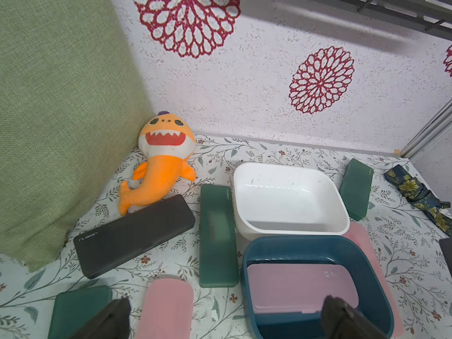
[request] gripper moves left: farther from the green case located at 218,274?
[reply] No
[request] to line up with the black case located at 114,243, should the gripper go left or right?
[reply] Left
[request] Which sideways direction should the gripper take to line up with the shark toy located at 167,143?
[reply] Left
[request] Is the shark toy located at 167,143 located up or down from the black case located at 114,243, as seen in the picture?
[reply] Up
